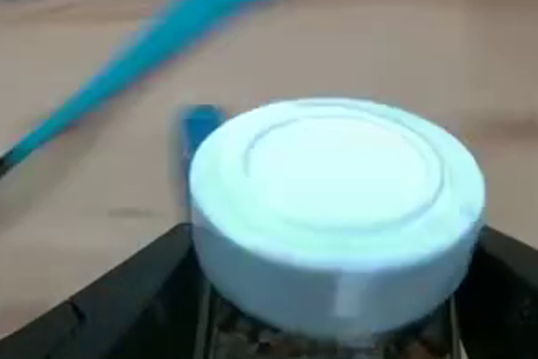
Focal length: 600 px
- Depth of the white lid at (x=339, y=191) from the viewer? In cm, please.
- 8.7 cm
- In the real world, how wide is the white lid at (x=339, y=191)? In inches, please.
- 1.6 in
